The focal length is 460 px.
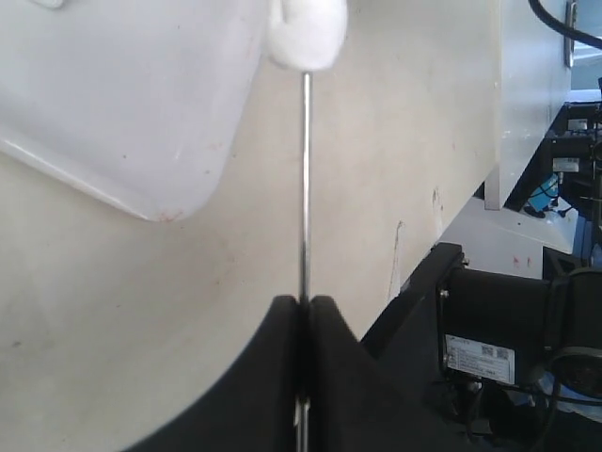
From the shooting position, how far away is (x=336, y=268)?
0.309 m

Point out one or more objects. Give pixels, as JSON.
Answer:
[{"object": "metal skewer", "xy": [305, 188]}]

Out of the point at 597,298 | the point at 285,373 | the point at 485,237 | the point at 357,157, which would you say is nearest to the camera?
the point at 285,373

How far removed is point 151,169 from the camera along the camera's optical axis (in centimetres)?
17.8

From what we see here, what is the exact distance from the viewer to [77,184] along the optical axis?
14.8 centimetres

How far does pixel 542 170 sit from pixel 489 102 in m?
0.754

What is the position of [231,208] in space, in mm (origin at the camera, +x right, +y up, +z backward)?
(-32, -2, -219)

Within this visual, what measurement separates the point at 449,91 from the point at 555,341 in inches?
10.72

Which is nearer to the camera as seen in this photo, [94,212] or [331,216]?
[94,212]

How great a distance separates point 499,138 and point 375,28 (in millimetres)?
479

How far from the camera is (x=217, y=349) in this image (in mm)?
215

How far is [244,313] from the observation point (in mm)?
230

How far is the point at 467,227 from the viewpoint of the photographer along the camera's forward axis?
4.961ft

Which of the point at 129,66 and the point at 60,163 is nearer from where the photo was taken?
the point at 60,163

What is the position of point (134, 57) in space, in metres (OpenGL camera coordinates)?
(-0.061, 0.054, -0.172)

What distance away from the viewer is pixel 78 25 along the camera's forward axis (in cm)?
15.4

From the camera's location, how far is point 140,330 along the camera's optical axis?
0.585ft

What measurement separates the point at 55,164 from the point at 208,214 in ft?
0.245
